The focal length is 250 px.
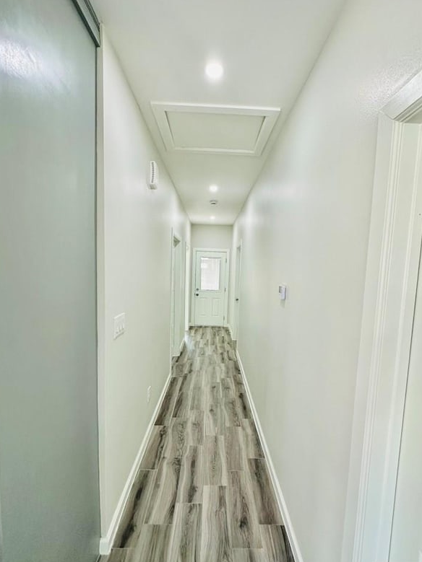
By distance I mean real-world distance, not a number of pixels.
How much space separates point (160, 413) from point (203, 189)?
280 centimetres

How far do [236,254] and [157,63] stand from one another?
3.96 m

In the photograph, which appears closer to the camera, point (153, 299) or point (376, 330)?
point (376, 330)

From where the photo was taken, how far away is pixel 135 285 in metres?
1.72

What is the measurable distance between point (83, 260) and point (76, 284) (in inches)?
4.6

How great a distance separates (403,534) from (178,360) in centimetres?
353

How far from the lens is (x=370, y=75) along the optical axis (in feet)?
2.70

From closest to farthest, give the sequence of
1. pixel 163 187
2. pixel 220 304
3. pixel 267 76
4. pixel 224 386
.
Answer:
pixel 267 76 → pixel 163 187 → pixel 224 386 → pixel 220 304

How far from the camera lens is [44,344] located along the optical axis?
824mm

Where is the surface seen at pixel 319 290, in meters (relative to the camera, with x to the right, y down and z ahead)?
(0.49, 0.04, 1.11)

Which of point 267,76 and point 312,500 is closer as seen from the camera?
point 312,500

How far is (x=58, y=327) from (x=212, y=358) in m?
3.45

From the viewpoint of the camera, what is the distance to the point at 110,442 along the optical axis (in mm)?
1320

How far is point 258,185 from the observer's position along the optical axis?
113 inches

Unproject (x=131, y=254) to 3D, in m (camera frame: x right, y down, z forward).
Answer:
(-0.51, -0.17, 1.62)

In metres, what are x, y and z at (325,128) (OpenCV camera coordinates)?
(0.51, -0.68, 1.14)

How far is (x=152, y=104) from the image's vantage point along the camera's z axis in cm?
168

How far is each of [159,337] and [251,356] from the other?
42.6 inches

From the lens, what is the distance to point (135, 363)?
175cm

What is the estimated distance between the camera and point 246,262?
11.9 ft

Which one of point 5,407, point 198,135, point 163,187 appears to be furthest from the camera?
point 163,187

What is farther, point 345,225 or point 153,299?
point 153,299

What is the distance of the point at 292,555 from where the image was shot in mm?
1233
